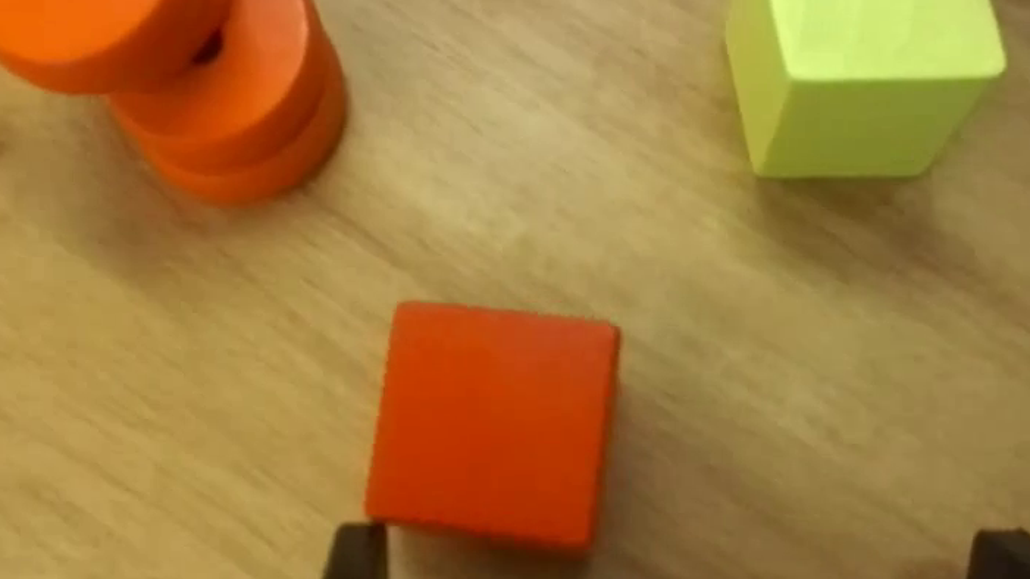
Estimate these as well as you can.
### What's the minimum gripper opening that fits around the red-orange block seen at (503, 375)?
Roughly 32 mm.

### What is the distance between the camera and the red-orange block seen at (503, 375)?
Roughly 149 mm.

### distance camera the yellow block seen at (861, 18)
Roughly 147 mm.

